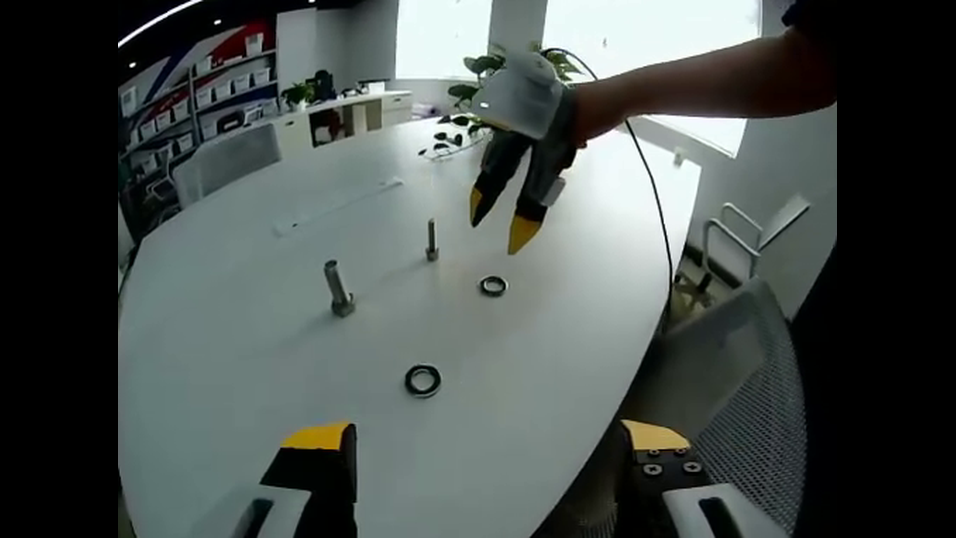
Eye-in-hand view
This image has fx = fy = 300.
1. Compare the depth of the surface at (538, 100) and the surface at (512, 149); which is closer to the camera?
surface at (538, 100)
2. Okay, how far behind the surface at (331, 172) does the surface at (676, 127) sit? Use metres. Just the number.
1.017
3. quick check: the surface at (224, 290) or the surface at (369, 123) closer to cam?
surface at (224, 290)
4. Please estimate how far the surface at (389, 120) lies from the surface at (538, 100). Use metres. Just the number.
3.444
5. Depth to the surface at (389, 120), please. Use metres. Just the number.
3.066
